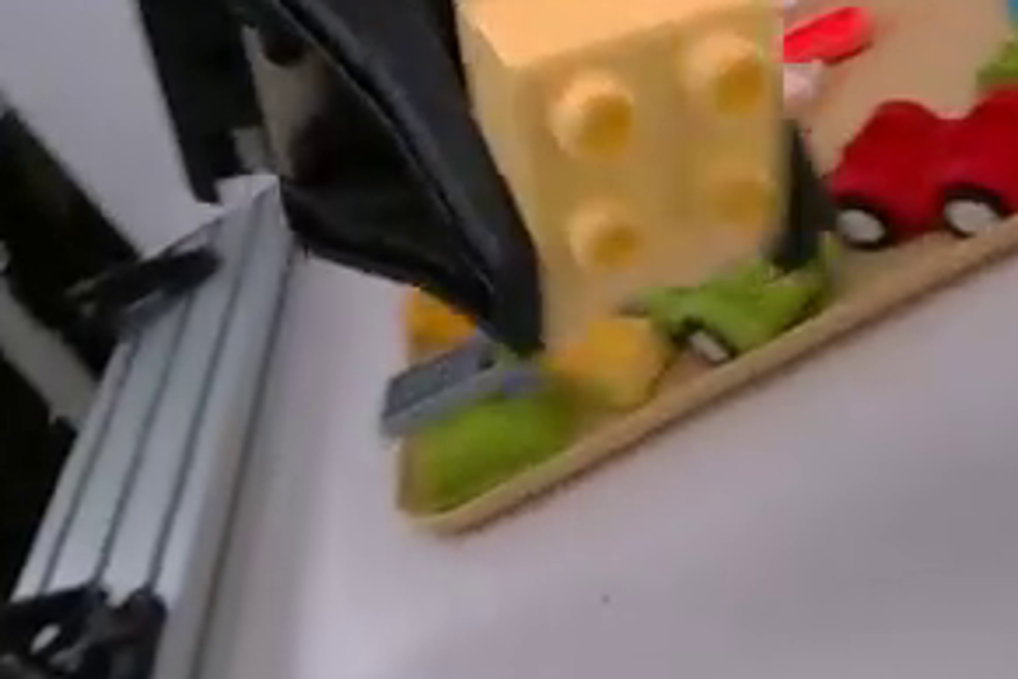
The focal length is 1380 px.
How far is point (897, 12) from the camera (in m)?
0.686
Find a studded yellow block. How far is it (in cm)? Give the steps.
Location: (620, 68)
Endpoints: (501, 169), (779, 76)
Size in the image = √((779 − 501)² + (169 − 76)²) = 293 px
Actual size ≈ 3.2 cm
Distance = focal length × actual size / size in the image = 1380 × 3.2 / 293 = 15.1 cm
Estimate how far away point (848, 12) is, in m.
0.696
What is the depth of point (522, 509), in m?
0.554
